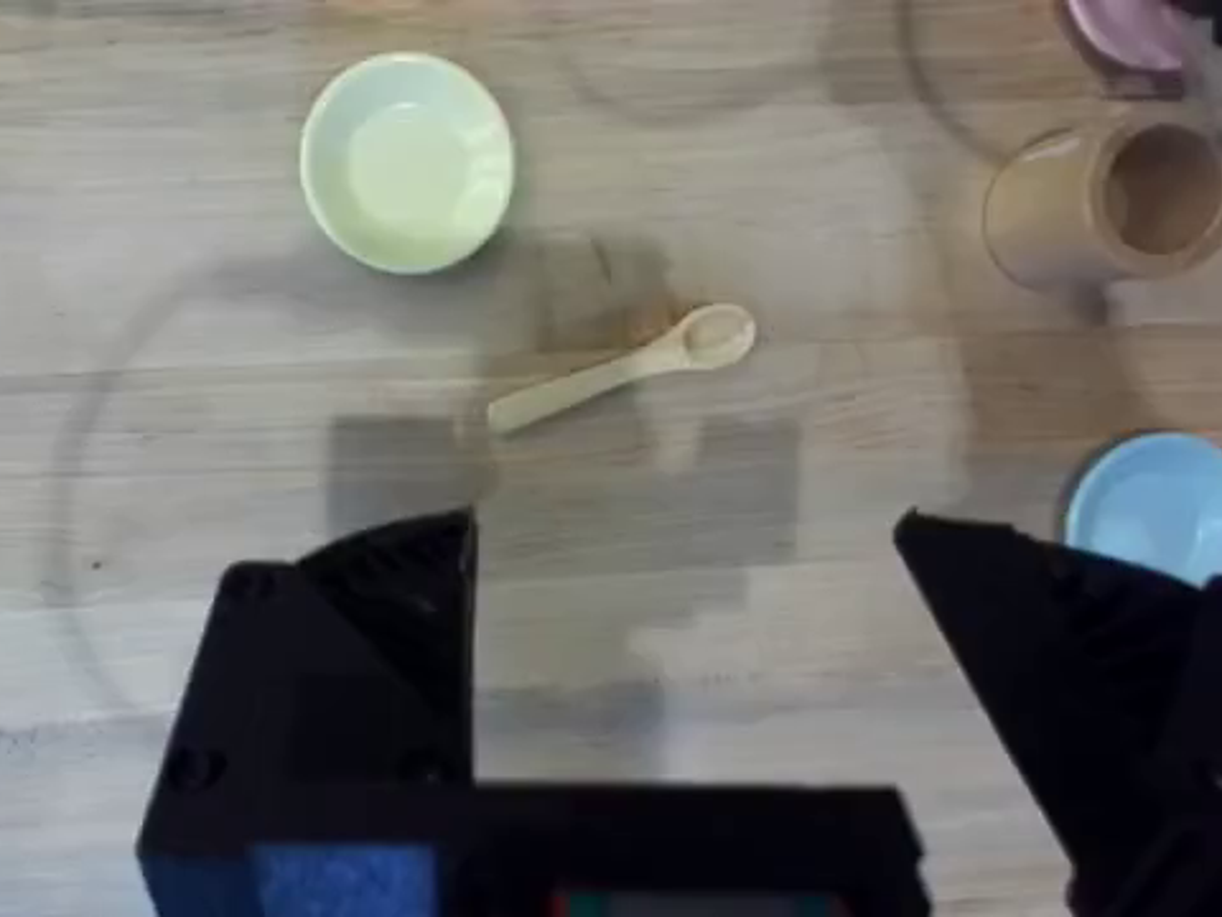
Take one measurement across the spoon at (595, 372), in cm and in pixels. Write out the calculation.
Actual span: about 11.0 cm
Edge pixels: (490, 405), (755, 323)
Apparent span = sqrt((755 - 490)^2 + (405 - 323)^2) = 277 px
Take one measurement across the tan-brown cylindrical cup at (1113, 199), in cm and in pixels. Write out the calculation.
Actual span: about 5.4 cm
Edge pixels: (1104, 121), (1123, 278)
Apparent span = sqrt((1123 - 1104)^2 + (278 - 121)^2) = 158 px
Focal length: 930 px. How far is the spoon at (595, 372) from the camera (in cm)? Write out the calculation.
Depth = focal length * actual span / apparent span = 930 * 11.0 / 277 = 36.9 cm
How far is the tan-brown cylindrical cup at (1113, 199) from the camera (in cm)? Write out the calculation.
Depth = focal length * actual span / apparent span = 930 * 5.4 / 158 = 31.8 cm
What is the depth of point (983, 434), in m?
0.39
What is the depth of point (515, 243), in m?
0.36
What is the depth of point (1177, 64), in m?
0.37
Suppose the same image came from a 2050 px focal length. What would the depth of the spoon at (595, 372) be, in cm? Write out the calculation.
Depth = focal length * actual span / apparent span = 2050 * 11.0 / 277 = 81.4 cm
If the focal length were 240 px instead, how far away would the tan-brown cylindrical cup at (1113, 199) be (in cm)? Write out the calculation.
Depth = focal length * actual span / apparent span = 240 * 5.4 / 158 = 8.2 cm
